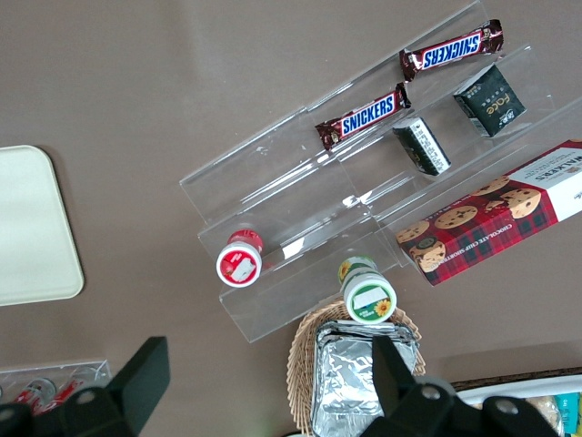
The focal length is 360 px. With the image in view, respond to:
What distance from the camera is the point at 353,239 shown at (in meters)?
0.465

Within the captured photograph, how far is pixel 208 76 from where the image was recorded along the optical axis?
528 mm

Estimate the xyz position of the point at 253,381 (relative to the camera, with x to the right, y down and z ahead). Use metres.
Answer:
(-0.078, 0.296, 0.649)

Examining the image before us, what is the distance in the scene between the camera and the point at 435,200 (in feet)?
1.845

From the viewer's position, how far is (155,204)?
568mm

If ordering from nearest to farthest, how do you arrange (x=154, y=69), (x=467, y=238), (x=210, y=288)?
(x=467, y=238)
(x=154, y=69)
(x=210, y=288)

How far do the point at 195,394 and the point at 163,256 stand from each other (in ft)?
0.880

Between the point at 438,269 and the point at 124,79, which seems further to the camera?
the point at 124,79

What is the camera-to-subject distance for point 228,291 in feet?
1.584

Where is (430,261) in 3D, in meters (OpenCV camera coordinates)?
(0.142, 0.049, 0.383)

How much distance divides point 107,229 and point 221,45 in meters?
0.335

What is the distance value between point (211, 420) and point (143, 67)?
0.611 meters

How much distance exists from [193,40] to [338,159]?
271mm

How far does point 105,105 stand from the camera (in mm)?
532

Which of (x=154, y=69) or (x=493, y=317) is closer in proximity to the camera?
(x=154, y=69)

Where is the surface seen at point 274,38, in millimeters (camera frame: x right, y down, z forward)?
(-32, -253, 518)

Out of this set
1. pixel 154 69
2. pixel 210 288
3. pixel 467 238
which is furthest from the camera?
pixel 210 288

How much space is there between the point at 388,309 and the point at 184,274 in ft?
1.212

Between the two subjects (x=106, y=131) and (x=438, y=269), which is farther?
(x=106, y=131)

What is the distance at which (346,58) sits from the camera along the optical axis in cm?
52.6

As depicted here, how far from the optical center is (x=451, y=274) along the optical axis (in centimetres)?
38.2

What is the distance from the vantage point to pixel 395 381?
0.358 feet

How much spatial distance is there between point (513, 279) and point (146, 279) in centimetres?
61.0
